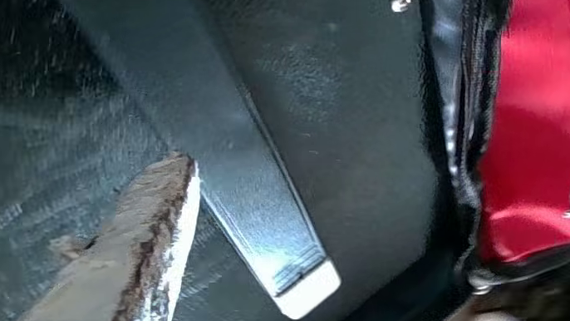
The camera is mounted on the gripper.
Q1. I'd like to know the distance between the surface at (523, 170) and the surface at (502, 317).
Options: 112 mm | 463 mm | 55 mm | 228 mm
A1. 463 mm

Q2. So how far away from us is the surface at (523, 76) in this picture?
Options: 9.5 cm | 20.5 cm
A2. 20.5 cm

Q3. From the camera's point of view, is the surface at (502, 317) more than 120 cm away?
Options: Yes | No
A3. No

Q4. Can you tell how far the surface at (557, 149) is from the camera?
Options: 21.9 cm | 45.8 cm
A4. 21.9 cm

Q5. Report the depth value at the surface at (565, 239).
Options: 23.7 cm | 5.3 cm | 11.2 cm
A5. 23.7 cm

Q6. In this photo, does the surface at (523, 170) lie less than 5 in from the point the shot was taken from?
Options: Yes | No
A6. No

